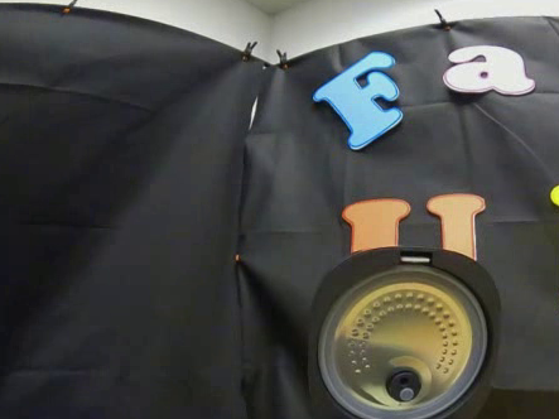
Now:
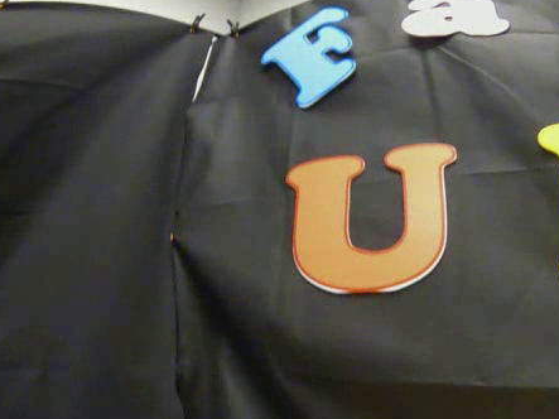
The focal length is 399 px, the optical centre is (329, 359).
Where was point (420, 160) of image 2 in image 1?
[456, 208]
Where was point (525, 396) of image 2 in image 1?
[531, 397]
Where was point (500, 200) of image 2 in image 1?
[517, 244]
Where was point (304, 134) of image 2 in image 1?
[356, 174]
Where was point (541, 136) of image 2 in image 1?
[553, 194]
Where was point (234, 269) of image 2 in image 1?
[295, 289]
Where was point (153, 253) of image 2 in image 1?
[219, 270]
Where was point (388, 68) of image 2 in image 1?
[429, 120]
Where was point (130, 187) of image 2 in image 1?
[198, 209]
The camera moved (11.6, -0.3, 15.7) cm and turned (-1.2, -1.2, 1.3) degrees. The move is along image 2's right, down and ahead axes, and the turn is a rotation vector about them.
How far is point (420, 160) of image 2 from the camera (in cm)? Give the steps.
Same point in image 1: (456, 208)
Lens distortion: too large to triangulate
Depth by eye ≈ 57.7 cm
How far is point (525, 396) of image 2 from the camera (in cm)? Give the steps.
Same point in image 1: (531, 397)
Lens distortion: too large to triangulate
Depth by eye ≈ 52.4 cm
